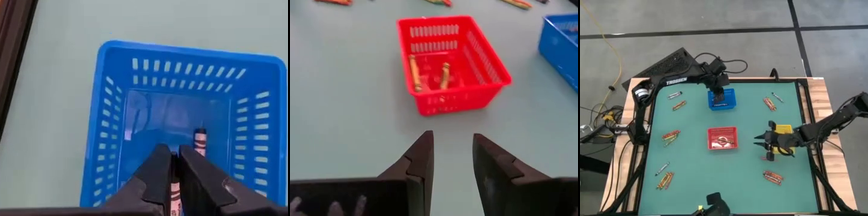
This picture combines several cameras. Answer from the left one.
[INFO] point (118, 7) z distance from camera: 8.5 inches
[INFO] direct distance point (223, 146)–the blue basket at (108, 126): 3.7 inches
[INFO] larger camera distance the blue basket at (108, 126) or point (201, 200): The blue basket at (108, 126)
[INFO] foreground pick, point (179, 129) vs point (272, 102): Point (272, 102)
[INFO] 3D dist point (42, 50) to point (277, 3): 8.1 inches
[INFO] point (277, 3) depth value: 8.5 inches
[INFO] point (223, 146) depth from viewpoint: 7.9 inches
